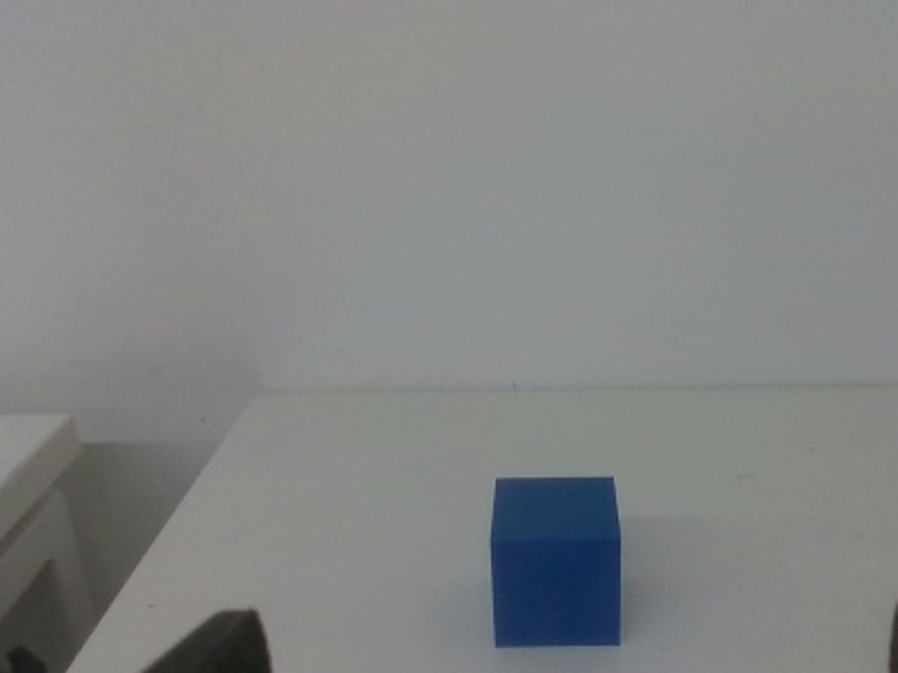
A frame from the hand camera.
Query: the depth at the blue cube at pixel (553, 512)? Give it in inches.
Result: About 16.4 inches
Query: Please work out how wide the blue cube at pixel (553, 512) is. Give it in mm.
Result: About 50 millimetres
